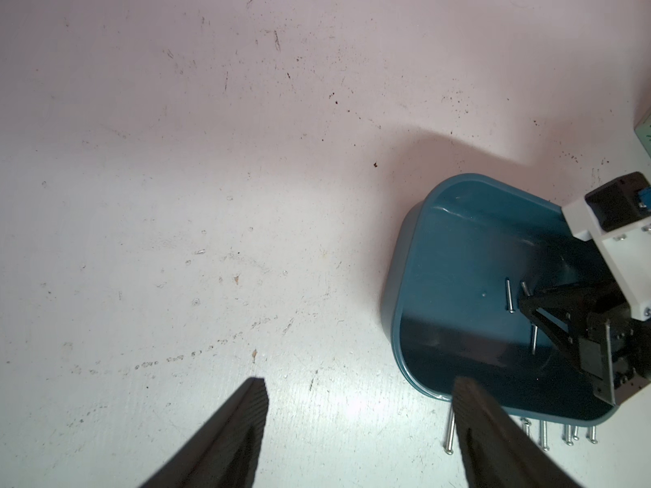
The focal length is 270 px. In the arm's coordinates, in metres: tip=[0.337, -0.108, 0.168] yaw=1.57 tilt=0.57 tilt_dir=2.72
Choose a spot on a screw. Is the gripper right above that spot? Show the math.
Screw: pixel (542, 431)
Going straight down, the gripper lands at: (312, 308)
Error right in the image ≈ 0.255 m
Error up in the image ≈ -0.140 m
Image right, in the arm's axes = (cos(yaw), sin(yaw)) = (cos(1.57), sin(1.57)) = (0.001, 1.000)
Image up, in the arm's axes = (-sin(yaw), cos(yaw)) = (-1.000, 0.001)
Move = error right * image right + error up * image up = 0.255 * (0.001, 1.000) + (-0.140) * (-1.000, 0.001) = (0.140, 0.255) m
New position = tip + move = (0.337, -0.108) + (0.140, 0.255) = (0.477, 0.147) m
Distance to move = sqrt(0.140^2 + 0.255^2) = 0.291 m
Lined up (within 0.02 m)? 0.291 >= 0.02, so no
